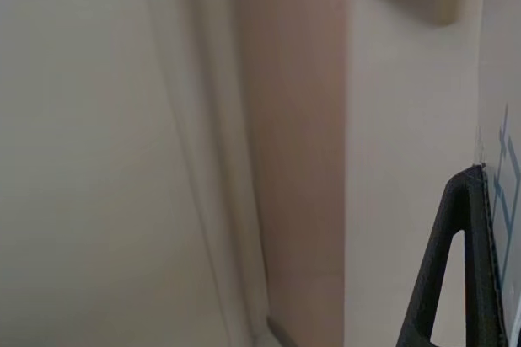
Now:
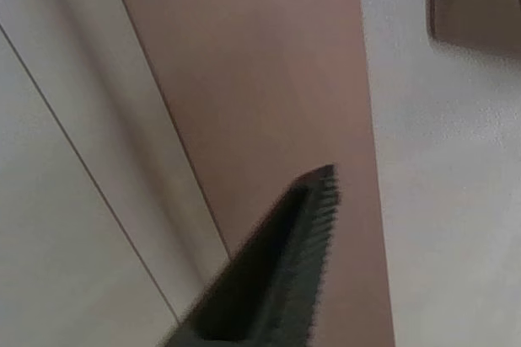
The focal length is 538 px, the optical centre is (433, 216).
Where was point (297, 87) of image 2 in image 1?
[302, 56]
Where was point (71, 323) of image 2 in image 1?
[119, 187]
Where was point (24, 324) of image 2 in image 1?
[89, 175]
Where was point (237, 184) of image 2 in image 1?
[261, 126]
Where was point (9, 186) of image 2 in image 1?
[105, 78]
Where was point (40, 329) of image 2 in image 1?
[98, 183]
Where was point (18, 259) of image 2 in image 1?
[97, 129]
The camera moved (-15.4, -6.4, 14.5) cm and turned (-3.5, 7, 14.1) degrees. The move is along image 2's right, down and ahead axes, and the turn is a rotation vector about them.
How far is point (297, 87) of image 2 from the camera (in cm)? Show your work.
Same point in image 1: (302, 56)
Lens distortion: small
With the camera's turn undone = (302, 56) rotated by (3.5, -7, -14.1) degrees = (185, 60)
Parallax in x = 185 - 297 = -112 px
Pixels from centre = 185 - 433 = -248 px
Depth = (focal length * move right - pixels from centre * move ahead) / parallax = (538 * (-15.4) - (-248) * 14.5) / (-112) = (-8285.2 - (-3596)) / (-112) = -4689.2 / (-112) = 41.9 cm
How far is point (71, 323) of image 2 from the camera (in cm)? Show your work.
Same point in image 1: (119, 187)
Lens distortion: small
With the camera's turn undone = (119, 187) rotated by (3.5, -7, -14.1) degrees = (22, 243)
Parallax in y = 243 - 323 = -80 px
Pixels from centre = 243 - 216 = 27 px
Depth = (focal length * move down - pixels from centre * move ahead) / parallax = (538 * (-6.4) - 27 * 14.5) / (-80) = (-3443.2 - 391.5) / (-80) = -3834.7 / (-80) = 47.9 cm
